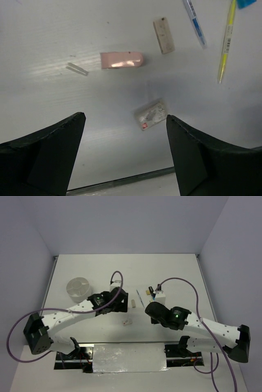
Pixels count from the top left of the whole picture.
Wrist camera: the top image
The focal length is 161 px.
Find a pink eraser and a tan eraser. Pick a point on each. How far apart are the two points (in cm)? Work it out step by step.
Pink eraser: at (121, 60), depth ≈ 23.2 cm
Tan eraser: at (164, 35), depth ≈ 25.5 cm
Gap across the image ≈ 8.0 cm
Depth gap = 25.5 - 23.2 = 2.3 cm
Straight-line distance = √(gap across the image² + depth gap²) = √(8.0² + 2.3²) = 8.3 cm
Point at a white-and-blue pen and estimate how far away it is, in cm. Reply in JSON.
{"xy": [195, 22], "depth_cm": 26.2}
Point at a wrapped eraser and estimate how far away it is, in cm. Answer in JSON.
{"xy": [151, 115], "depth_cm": 27.4}
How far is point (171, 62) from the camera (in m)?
0.28
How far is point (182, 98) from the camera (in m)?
0.29
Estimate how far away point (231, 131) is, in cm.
31.6
